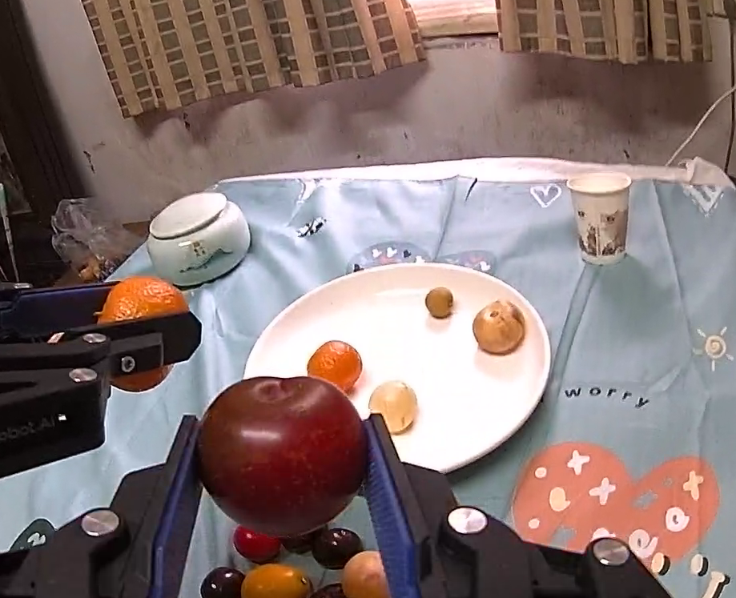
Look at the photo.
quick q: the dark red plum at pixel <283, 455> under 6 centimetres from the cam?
No
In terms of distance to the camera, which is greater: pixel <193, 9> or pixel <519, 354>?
pixel <193, 9>
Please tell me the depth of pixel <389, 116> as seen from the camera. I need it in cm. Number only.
117.0
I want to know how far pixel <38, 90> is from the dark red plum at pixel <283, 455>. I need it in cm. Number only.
175.9
